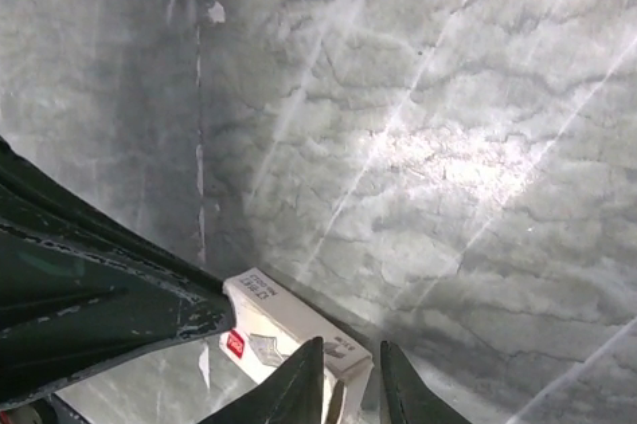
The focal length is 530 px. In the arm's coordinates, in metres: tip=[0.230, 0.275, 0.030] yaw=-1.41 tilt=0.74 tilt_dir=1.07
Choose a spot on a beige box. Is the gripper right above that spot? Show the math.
Beige box: pixel (273, 321)
Spot straight below the gripper: (384, 329)
Offset right in the picture ≈ -0.033 m
Offset up in the picture ≈ -0.001 m
Picture right, in the arm's axes = (cos(yaw), sin(yaw)) = (cos(-1.41), sin(-1.41)) = (0.160, -0.987)
Picture up, in the arm's axes = (-sin(yaw), cos(yaw)) = (0.987, 0.160)
Move = offset right * picture right + offset up * picture up = -0.033 * (0.160, -0.987) + (-0.001) * (0.987, 0.160) = (-0.006, 0.032) m
New position = tip + move = (0.230, 0.275) + (-0.006, 0.032) = (0.224, 0.307) m
Distance to move = sqrt((-0.006)^2 + 0.032^2) = 0.033 m
Lined up (within 0.02 m)? 0.033 >= 0.02, so no
